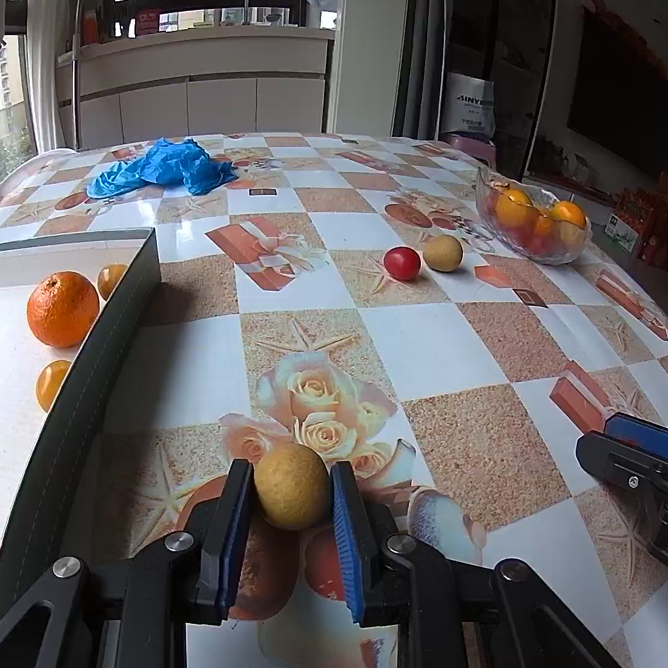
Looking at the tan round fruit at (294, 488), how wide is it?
2.2 cm
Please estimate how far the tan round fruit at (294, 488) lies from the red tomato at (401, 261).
16.2 cm
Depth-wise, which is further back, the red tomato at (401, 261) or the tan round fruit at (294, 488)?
the red tomato
